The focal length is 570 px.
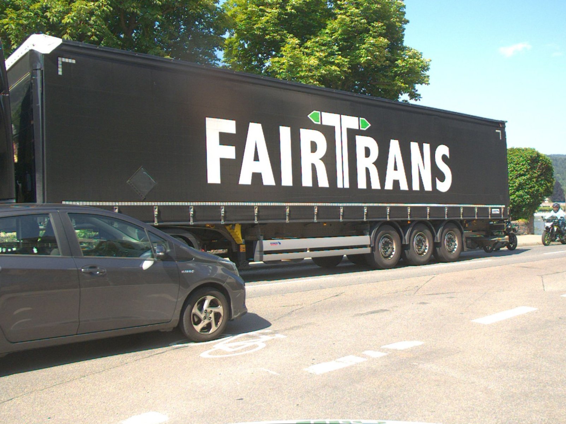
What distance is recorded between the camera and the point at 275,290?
396 inches

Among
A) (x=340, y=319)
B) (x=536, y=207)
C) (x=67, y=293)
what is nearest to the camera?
(x=67, y=293)

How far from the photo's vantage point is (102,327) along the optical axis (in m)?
5.69

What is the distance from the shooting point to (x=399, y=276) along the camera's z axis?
12.0 m

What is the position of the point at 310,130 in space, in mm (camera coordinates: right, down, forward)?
(604, -1692, 12439)

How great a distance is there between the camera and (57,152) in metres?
9.19

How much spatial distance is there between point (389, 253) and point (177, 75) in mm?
6630

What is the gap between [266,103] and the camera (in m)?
11.6

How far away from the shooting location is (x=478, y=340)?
251 inches

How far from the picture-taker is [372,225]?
1378 centimetres

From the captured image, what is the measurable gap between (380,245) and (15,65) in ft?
27.8

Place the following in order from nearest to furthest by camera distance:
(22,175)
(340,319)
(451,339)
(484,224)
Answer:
(451,339) < (340,319) < (22,175) < (484,224)

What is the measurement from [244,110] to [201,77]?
3.43 feet

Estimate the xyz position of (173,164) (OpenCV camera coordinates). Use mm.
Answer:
(-1940, -810, 10265)

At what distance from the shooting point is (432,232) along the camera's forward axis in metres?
15.1

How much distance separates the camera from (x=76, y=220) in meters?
5.78

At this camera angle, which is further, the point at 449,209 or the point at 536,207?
the point at 536,207

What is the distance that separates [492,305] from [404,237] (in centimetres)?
602

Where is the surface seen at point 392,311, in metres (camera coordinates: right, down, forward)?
(1.58, 1.36, 8.12)

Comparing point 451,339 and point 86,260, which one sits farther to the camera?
point 451,339

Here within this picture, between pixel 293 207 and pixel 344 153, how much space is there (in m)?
2.01

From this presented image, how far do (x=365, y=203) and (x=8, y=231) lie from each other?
9262 mm

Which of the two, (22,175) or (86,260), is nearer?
(86,260)
